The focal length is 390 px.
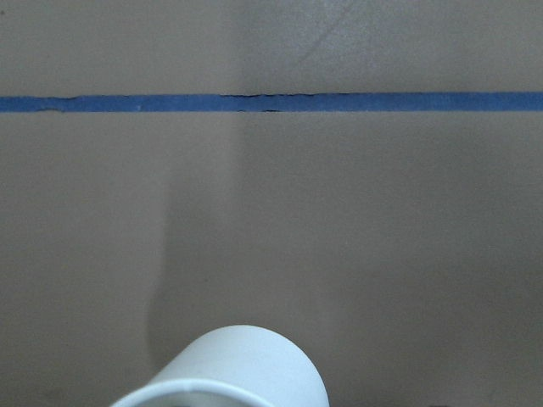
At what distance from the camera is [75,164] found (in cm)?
23.2

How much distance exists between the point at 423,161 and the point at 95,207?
18.6 cm

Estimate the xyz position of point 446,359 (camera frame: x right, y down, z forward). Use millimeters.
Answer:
(90, 81, 202)

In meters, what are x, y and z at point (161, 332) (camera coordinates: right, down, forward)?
(-0.063, 0.074, 0.222)

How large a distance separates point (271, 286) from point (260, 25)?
0.15 metres

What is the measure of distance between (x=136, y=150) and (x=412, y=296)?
173 millimetres

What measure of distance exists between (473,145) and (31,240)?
0.26m

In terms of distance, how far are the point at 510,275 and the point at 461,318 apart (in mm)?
33

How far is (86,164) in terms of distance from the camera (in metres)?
0.23

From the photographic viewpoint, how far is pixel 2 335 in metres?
0.23

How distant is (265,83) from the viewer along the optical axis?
0.719 ft

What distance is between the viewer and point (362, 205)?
0.689ft

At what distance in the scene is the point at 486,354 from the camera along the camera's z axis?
200 mm

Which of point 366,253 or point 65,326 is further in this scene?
point 65,326

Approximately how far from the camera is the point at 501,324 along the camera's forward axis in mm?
200

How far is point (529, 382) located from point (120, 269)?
226mm

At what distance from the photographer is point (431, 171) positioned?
206 millimetres

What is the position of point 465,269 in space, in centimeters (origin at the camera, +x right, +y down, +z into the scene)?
(10.0, 3.5, 20.3)

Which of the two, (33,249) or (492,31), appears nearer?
(492,31)

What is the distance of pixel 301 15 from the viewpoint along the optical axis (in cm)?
21.8
